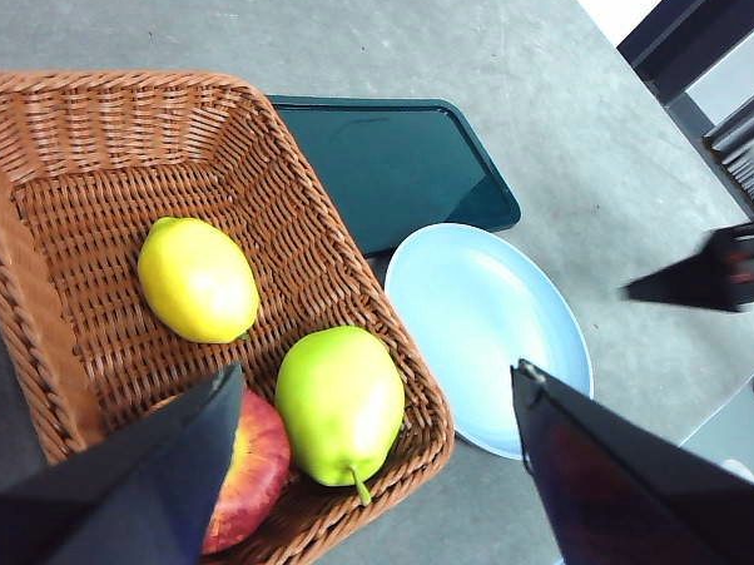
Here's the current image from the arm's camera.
[INFO] TCP lateral offset to the plate at pixel (482, 327): Right by 0.087 meters
[INFO] the lemon at pixel (198, 279) along-axis distance ahead of gripper: 0.163 meters
[INFO] alignment offset from the gripper axis to the red apple at pixel (253, 470): Left by 0.057 meters, then down by 0.106 meters
[INFO] hand lateral shift for the lemon at pixel (198, 279): Left by 0.095 meters
[INFO] fingers to the green pear at pixel (338, 400) forward along the gripper's pointing direction: 0.126 meters
[INFO] side shift to align with the basket at pixel (45, 327): Left by 0.152 meters
[INFO] fingertip distance (the black tray at pixel (395, 163)): 0.413 meters
[INFO] the green pear at pixel (338, 400) left-right relation to gripper: Left
